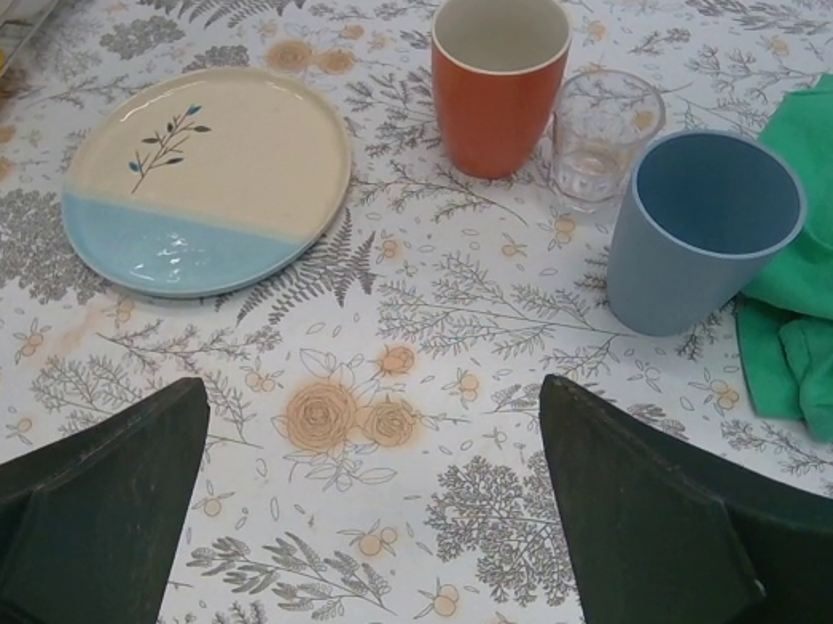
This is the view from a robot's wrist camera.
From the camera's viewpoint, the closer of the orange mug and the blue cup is the blue cup.
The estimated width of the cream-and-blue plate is 208 mm.
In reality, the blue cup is 76 mm wide.
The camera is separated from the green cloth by 318 mm.
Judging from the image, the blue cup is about 110 mm long.
